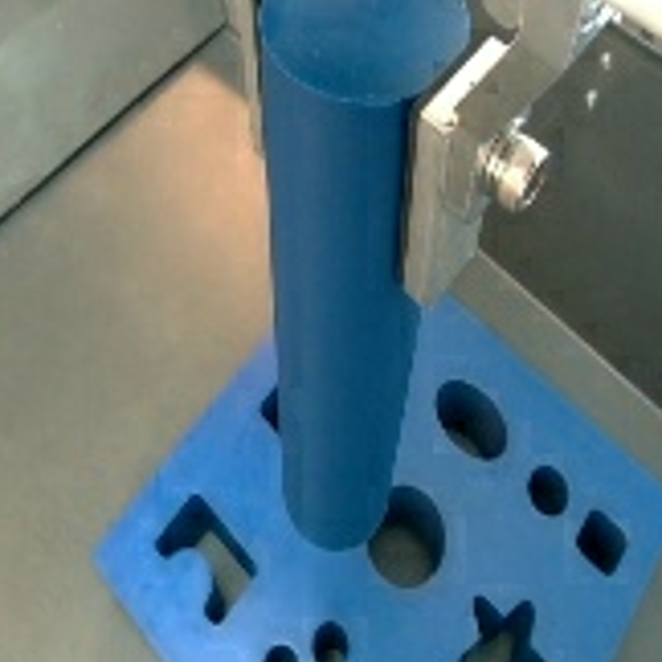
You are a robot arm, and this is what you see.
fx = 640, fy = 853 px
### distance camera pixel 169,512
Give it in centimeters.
34.6 centimeters.

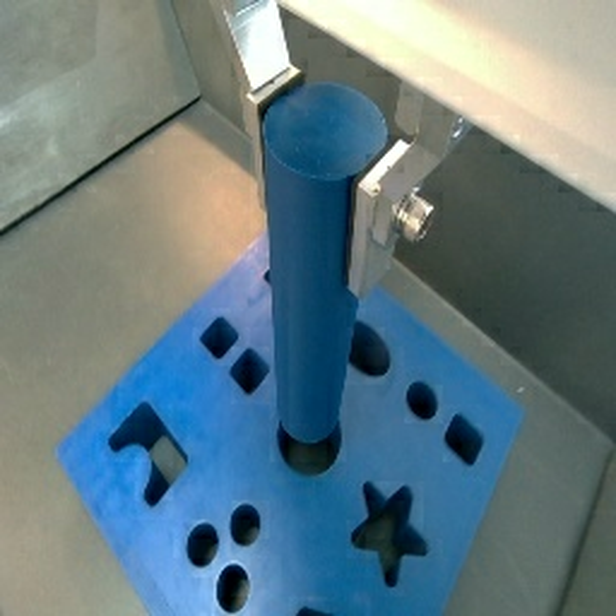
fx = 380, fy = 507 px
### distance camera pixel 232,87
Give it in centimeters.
44.3 centimeters.

